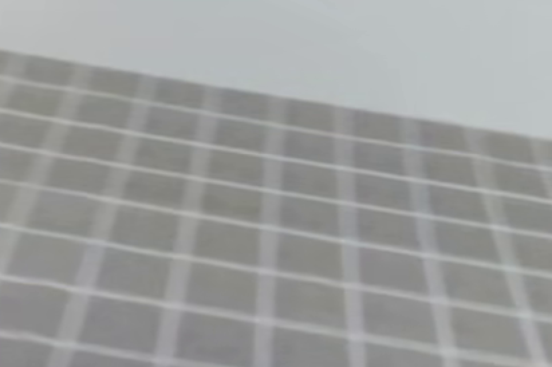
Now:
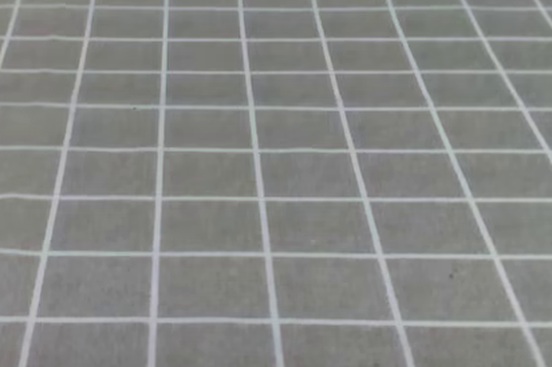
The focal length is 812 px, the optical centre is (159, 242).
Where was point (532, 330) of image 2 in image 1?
out of view
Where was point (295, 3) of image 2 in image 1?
[327, 205]
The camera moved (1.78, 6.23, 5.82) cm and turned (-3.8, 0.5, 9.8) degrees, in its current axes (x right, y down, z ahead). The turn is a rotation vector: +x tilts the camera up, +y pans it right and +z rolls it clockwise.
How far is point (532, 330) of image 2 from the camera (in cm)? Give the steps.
Match in image 1: out of view, so can't triangulate
Estimated depth ≈ 28.6 cm
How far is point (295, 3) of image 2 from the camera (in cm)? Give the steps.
Match in image 1: (327, 205)
Lens distortion: small
Corrected for the turn = (327, 205) rotated by (3.8, -0.5, -9.8) degrees = (307, 124)
Shift in y = 124 − 3 = 121 px
Pixels from centre = 124 − 242 = -118 px
Depth = (focal length × move down − pixels from centre × move ahead) / shift = (812 × 6.23 − (-118) × 5.82) / 121 = (5058.76 − (-686.76)) / 121 = 5745.52 / 121 = 47.5 cm
